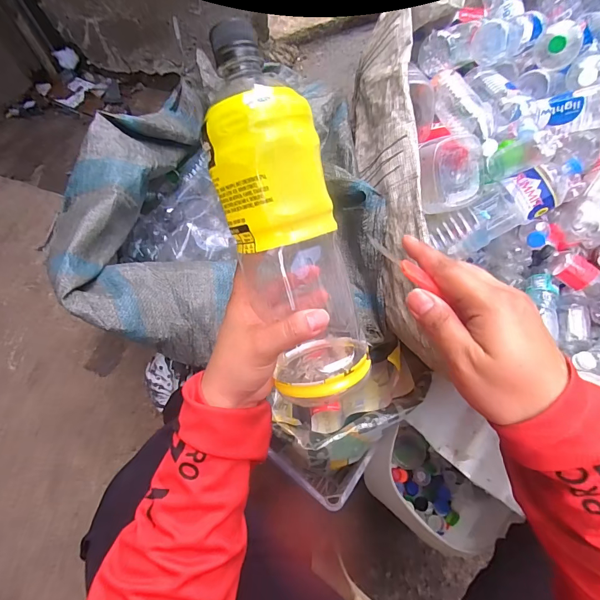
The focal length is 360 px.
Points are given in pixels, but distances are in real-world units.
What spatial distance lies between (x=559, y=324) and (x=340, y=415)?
47.0 centimetres

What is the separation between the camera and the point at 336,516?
0.878 m

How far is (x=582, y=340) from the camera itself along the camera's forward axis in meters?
0.690

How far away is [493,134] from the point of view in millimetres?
680

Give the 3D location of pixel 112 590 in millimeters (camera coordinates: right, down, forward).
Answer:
(-127, 197, 245)

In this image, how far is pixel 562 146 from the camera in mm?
689

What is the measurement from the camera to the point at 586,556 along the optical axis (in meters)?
0.213

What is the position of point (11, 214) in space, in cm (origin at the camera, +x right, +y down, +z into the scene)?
(-80.0, -23.6, 100.6)

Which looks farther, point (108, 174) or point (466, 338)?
point (108, 174)

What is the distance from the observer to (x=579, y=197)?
72.4cm

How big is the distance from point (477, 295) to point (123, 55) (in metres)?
1.806

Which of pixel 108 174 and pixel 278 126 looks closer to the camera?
pixel 278 126

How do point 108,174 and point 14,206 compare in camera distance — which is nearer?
point 108,174

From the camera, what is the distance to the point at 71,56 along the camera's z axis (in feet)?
5.123

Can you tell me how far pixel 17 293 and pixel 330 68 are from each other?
1.627m

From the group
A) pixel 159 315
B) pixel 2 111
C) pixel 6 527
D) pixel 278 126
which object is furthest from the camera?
pixel 2 111

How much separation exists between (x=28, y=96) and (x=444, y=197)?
1.886 meters

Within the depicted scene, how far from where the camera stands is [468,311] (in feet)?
0.704

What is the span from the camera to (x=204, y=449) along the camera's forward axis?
0.838ft

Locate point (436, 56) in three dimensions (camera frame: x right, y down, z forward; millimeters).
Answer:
(290, -517, 771)

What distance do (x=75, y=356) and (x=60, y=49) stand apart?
146.5 centimetres

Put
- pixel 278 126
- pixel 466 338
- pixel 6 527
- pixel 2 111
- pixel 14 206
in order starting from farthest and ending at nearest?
pixel 2 111 → pixel 14 206 → pixel 6 527 → pixel 278 126 → pixel 466 338

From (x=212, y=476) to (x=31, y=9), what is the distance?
6.353ft
